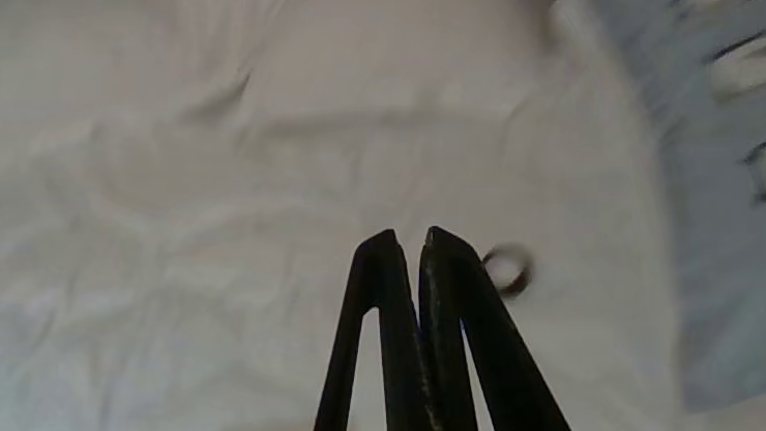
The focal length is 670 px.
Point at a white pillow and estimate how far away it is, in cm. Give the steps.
Pixel: (410, 34)
Opposite edges: (290, 11), (546, 11)
Size in pixels = 546 - 290 = 256 px
True size ≈ 35.5 cm
Depth = focal length * true size / size in pixels = 670 * 35.5 / 256 = 92.9 cm
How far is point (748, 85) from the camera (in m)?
0.521
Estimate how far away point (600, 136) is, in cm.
83.0
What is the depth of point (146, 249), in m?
0.913
